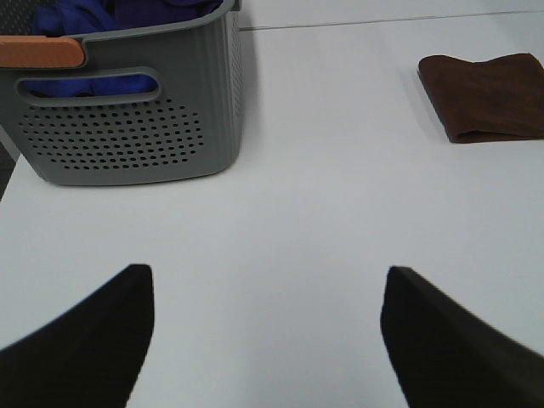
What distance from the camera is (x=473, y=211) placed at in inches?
17.67

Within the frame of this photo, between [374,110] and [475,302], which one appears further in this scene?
[374,110]

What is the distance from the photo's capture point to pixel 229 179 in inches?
19.15

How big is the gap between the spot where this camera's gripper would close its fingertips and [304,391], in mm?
256

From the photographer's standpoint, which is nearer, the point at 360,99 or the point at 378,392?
the point at 378,392

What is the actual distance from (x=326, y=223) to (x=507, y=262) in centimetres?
17.6

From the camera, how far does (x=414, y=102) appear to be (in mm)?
569

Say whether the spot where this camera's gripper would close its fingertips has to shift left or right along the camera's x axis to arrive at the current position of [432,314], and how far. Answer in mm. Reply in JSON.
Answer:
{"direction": "right", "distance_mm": 35}

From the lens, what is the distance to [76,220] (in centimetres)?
45.4

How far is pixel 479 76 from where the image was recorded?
59.4cm

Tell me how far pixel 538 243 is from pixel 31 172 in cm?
56.1

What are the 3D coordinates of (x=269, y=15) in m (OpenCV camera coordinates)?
(-0.001, -0.295, 0.733)

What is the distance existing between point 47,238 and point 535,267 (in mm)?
487

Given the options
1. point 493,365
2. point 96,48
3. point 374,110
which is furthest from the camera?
point 374,110

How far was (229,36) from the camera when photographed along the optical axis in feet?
1.26

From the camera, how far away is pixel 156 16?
1.702 feet

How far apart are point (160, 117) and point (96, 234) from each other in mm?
142

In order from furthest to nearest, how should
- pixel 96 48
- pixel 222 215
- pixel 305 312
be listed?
pixel 222 215
pixel 305 312
pixel 96 48

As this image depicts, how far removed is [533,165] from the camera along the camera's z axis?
489mm

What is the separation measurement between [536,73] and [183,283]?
21.56 inches

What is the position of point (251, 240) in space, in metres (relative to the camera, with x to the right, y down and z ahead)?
(-0.020, 0.056, 0.432)

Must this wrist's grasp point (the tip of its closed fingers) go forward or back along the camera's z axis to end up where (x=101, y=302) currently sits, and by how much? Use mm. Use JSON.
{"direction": "back", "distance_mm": 28}

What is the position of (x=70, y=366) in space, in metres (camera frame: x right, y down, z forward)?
(-0.034, 0.031, 0.072)

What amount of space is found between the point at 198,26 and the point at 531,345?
382 mm

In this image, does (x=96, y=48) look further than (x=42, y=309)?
No

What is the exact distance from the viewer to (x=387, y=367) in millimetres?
348

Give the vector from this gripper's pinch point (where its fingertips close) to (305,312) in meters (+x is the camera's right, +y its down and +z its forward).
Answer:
(0.032, 0.083, 0.259)
